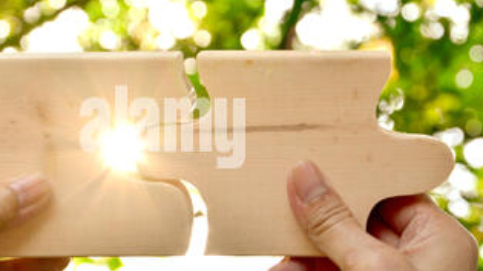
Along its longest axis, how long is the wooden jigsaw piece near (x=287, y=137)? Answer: 138 mm
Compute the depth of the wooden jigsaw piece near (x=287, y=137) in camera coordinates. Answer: 465 mm
